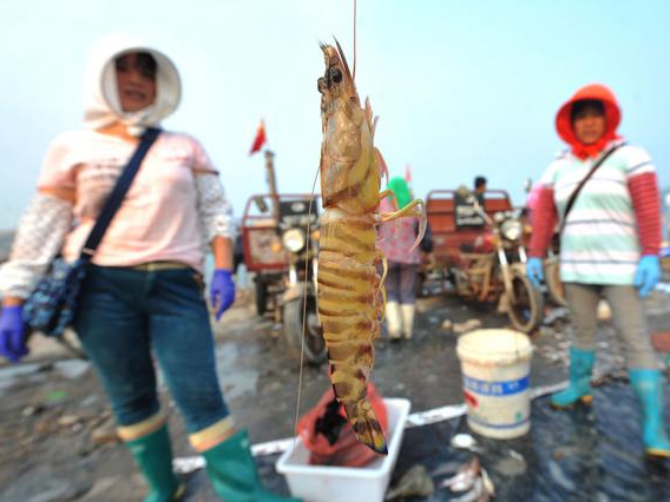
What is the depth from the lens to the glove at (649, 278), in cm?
122.0
